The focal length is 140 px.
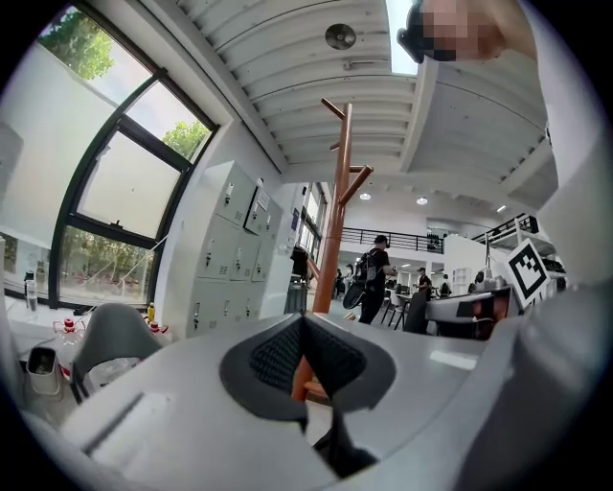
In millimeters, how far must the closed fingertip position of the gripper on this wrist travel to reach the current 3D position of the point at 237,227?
1162

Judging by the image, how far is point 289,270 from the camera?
2099mm

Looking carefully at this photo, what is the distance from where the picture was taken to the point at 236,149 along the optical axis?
1428 mm

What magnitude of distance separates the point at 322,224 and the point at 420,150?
16.593 ft

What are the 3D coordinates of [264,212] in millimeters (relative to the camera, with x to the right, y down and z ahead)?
(-398, -316, 1433)

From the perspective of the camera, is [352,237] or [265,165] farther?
[352,237]

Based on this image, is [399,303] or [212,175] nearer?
[212,175]

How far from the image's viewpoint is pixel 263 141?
67.60 inches

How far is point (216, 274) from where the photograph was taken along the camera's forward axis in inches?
38.39

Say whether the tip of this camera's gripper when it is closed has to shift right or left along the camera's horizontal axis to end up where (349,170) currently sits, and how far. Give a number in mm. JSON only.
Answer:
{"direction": "right", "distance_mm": 102}

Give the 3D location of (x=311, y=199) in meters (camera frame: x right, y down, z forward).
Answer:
(0.281, -1.533, 4.972)

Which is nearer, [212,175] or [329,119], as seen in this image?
[212,175]

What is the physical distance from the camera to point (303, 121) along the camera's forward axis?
1.532 meters

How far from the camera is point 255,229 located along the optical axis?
4.357 ft

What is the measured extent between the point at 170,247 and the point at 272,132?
195.6 cm

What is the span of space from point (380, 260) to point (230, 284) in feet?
5.378

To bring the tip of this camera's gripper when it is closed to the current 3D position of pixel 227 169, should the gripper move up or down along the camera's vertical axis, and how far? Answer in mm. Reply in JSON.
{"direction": "up", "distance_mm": 625}

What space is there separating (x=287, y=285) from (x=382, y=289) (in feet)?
4.271

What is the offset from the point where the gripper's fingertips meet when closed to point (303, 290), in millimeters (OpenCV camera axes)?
(-21, 901, 2753)

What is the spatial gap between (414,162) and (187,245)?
286.6 cm

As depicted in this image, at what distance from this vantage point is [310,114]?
4.655 feet

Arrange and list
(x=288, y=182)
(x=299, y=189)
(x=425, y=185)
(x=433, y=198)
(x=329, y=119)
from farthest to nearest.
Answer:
(x=433, y=198) → (x=299, y=189) → (x=288, y=182) → (x=425, y=185) → (x=329, y=119)

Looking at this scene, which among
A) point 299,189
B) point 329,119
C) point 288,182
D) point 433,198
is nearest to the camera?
point 329,119

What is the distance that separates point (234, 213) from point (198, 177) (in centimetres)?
57.9

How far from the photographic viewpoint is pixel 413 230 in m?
5.567

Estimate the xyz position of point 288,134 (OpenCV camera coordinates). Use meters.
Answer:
(-0.215, -1.559, 1.785)

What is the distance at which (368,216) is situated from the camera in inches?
248.92
